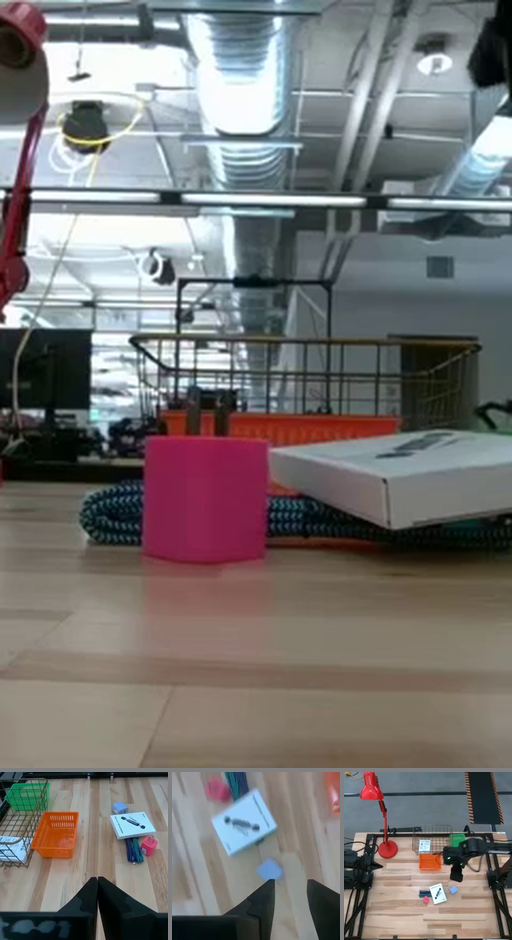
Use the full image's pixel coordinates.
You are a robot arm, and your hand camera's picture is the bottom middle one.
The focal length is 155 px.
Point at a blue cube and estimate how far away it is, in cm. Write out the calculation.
Location: (269, 869)
Edge pixels: (262, 862), (279, 879)
Size in the image = √((279 - 262)² + (879 - 862)²) = 24 px
Actual size ≈ 4.6 cm
Distance = focal length · actual size / size in the image = 155 · 4.6 / 24 = 29.7 cm
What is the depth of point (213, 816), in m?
0.34
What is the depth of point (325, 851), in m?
0.32
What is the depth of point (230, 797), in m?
0.33
